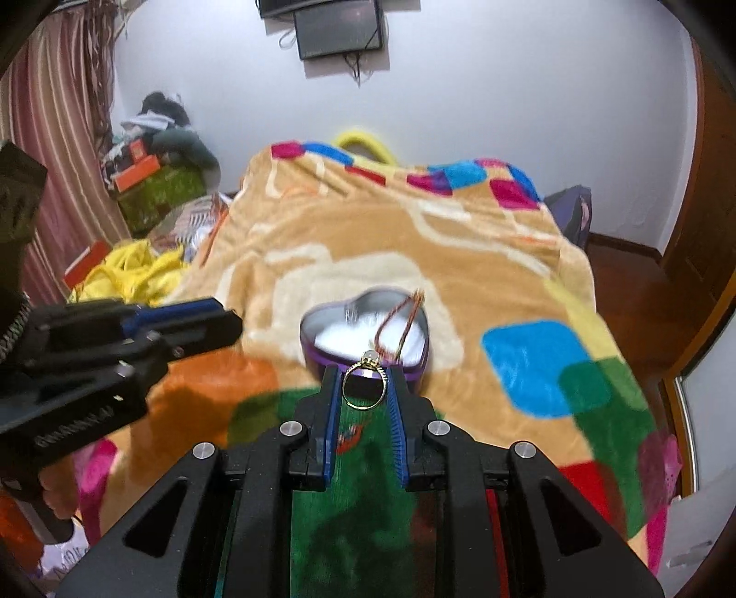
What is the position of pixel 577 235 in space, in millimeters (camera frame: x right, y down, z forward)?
(978, -310, 968)

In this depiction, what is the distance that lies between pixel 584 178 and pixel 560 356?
1.492m

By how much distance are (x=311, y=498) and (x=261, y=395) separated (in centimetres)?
8.9

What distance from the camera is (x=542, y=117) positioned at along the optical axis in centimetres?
90.8

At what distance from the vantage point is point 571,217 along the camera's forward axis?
0.966 metres

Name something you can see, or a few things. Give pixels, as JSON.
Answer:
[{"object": "round pearl-like bead", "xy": [371, 357]}]

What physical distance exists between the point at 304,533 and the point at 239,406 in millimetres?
102

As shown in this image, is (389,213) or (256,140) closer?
(389,213)

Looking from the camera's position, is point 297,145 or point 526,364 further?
point 297,145

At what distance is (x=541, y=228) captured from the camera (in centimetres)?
48.5

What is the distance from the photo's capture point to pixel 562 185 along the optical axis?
3.641ft

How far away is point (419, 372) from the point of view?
0.576ft

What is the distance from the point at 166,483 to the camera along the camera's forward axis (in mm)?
49

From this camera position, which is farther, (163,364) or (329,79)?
(329,79)

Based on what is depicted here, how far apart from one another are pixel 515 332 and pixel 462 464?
19.6 cm

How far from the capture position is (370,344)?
8.44 inches

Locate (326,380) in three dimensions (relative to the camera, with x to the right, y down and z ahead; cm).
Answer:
(-1.2, 2.9, 10.6)

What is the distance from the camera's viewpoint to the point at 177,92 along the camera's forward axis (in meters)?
1.095
